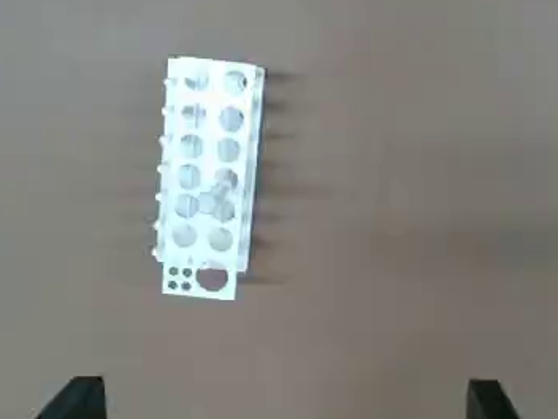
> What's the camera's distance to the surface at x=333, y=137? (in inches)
The surface at x=333, y=137 lies at roughly 25.6 in from the camera.
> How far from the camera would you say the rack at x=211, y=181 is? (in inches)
The z-distance from the camera to the rack at x=211, y=181 is 22.5 in.
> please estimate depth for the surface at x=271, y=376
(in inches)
The surface at x=271, y=376 has a depth from the camera of 27.9 in.
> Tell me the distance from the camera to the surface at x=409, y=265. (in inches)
The depth at the surface at x=409, y=265 is 26.5 in.
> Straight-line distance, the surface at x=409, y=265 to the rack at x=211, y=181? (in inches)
Measured in 3D, the distance from the surface at x=409, y=265 to the rack at x=211, y=181 is 9.7 in.
